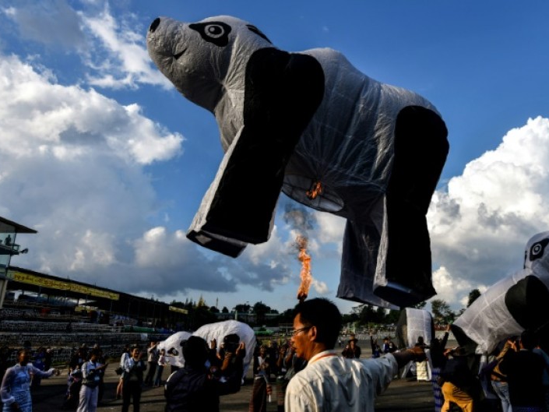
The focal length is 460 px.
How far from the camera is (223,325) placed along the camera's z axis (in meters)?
15.3

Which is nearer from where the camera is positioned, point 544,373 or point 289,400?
point 289,400

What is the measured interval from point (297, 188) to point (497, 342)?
572 centimetres

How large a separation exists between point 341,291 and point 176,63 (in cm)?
504

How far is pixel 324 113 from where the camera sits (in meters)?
7.13

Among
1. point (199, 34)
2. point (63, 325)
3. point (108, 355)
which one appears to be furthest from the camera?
point (63, 325)

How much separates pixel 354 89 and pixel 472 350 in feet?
21.7

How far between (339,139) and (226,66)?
211 cm

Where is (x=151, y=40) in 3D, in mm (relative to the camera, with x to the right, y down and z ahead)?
(-1911, -2584, 7335)

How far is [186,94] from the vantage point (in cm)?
761

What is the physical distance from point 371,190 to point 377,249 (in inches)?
70.5

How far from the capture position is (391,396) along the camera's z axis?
38.5 ft

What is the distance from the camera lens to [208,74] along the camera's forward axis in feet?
24.0

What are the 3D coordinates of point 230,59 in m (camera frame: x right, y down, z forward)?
(-0.67, -2.28, 7.22)

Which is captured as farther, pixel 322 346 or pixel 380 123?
pixel 380 123

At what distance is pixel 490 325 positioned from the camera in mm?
9743

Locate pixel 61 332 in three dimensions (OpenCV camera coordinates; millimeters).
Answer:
(-12880, 7698, 28875)

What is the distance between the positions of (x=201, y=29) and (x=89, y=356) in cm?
715

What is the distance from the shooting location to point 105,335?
29173 millimetres

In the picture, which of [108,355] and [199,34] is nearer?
[199,34]

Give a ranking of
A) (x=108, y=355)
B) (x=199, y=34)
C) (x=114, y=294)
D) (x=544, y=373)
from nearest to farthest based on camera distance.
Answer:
(x=544, y=373) → (x=199, y=34) → (x=108, y=355) → (x=114, y=294)

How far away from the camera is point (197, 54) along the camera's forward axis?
23.5 ft

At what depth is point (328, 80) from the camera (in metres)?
7.28
